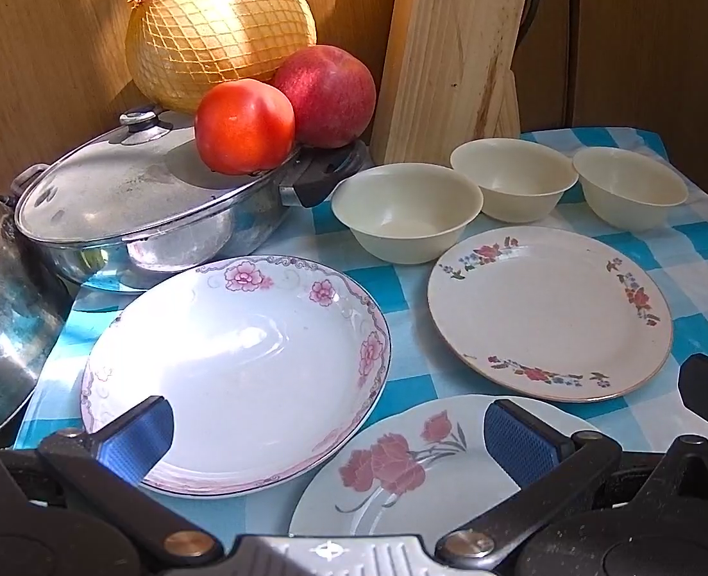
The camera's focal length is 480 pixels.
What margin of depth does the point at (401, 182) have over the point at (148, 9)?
approximately 4.0 inches
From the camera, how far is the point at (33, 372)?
approximately 12.7 inches
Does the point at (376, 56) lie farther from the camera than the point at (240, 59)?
yes
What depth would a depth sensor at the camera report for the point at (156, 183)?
approximately 12.1 inches
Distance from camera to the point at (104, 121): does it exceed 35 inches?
no
